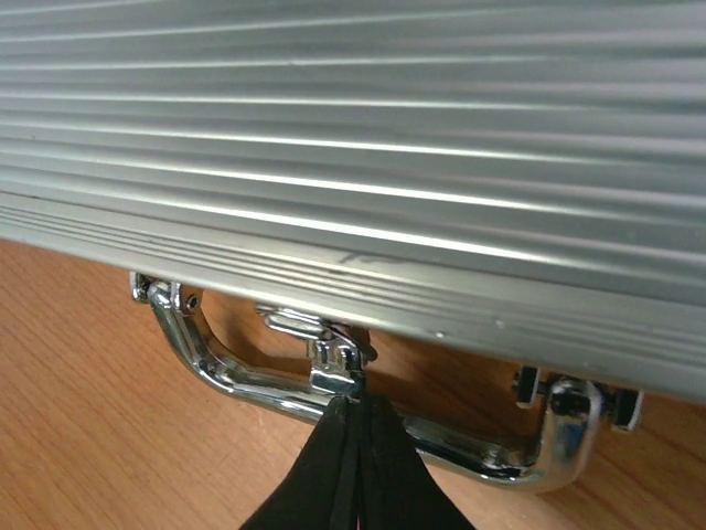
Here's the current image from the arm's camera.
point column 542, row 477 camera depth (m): 0.082
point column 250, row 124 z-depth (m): 0.055
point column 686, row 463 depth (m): 0.087
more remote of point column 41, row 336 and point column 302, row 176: point column 41, row 336
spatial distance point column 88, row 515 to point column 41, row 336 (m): 0.069
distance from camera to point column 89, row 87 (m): 0.067
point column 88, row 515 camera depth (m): 0.156
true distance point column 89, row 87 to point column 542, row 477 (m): 0.104
